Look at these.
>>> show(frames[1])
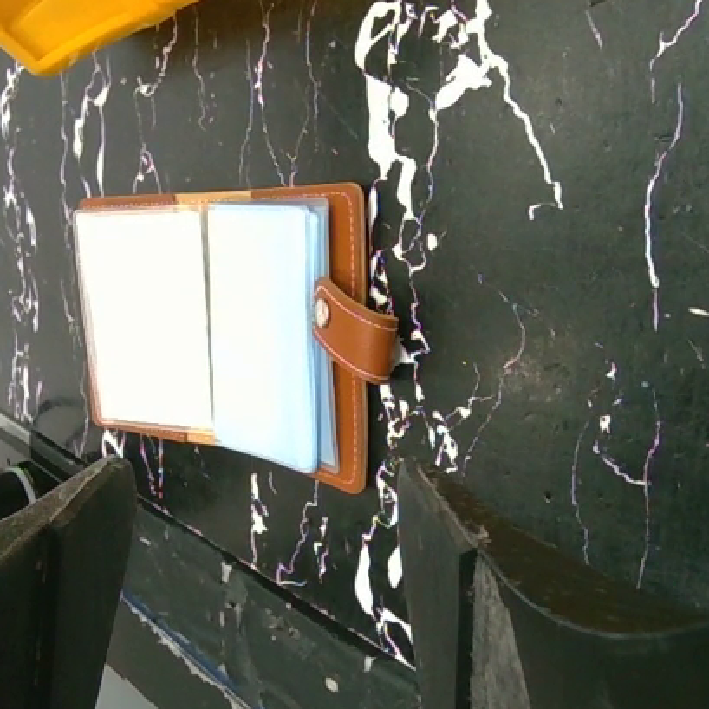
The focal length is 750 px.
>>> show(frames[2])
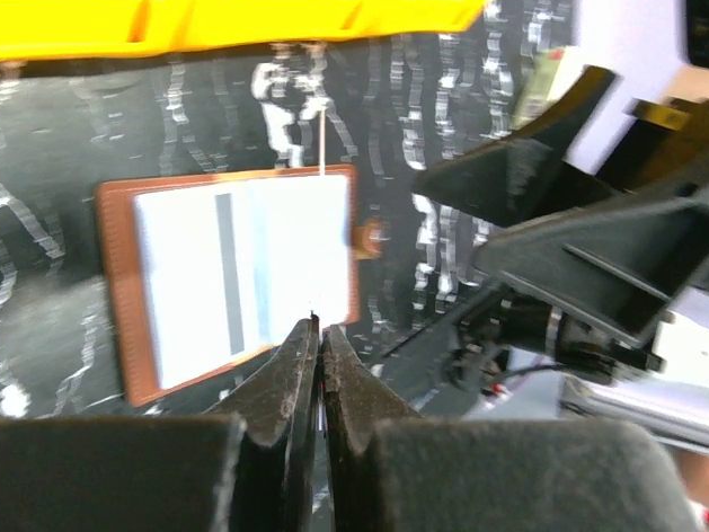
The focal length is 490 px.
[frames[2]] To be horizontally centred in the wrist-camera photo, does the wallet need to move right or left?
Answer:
Right.
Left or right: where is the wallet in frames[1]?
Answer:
Left.
